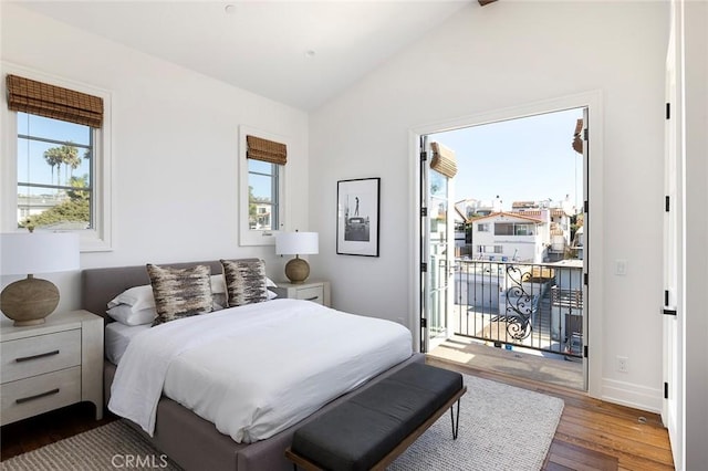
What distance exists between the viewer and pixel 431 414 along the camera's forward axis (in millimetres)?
1952

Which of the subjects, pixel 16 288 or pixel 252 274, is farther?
pixel 252 274

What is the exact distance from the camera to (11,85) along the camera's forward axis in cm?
254

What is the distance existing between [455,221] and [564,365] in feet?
7.05

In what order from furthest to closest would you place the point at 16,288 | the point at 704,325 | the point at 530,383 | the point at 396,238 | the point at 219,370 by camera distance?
the point at 396,238, the point at 530,383, the point at 16,288, the point at 219,370, the point at 704,325

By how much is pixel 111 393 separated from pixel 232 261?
56.4 inches

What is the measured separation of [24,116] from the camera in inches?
106

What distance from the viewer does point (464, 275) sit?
5516 millimetres

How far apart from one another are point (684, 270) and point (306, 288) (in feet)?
10.9

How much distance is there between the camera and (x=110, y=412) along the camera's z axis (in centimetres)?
265

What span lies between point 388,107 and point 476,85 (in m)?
0.98

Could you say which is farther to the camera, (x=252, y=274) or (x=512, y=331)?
(x=512, y=331)

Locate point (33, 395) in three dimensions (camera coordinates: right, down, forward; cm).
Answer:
(-198, 99, 227)

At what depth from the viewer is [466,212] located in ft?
18.6

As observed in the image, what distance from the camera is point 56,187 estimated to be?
2869 mm

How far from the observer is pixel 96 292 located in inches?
113

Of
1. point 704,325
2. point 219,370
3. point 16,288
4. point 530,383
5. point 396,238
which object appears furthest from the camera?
point 396,238

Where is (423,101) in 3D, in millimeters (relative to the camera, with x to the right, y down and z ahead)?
(735, -1429, 3904)

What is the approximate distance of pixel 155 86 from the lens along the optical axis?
11.0ft

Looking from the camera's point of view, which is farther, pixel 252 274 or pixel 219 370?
pixel 252 274

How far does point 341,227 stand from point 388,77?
1.81m

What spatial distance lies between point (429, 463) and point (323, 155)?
3607mm

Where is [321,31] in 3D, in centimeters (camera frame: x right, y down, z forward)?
(-31, -195, 351)
